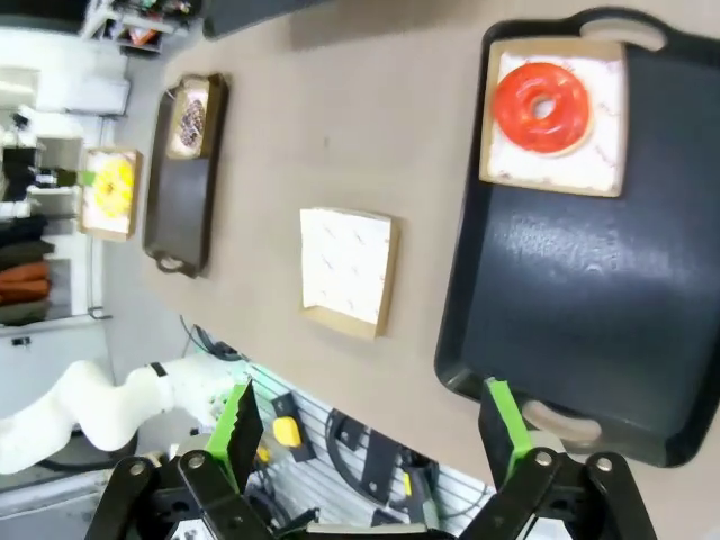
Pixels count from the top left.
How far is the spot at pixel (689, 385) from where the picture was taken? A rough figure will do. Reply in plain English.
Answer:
I'd say 278 mm.
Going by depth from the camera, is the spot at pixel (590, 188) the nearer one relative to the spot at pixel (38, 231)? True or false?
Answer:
True
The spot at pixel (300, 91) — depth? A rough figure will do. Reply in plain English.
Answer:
550 mm from the camera.
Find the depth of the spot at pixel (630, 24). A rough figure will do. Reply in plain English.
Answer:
Maybe 274 mm.
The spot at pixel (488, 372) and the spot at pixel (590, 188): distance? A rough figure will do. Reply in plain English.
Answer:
~210 mm
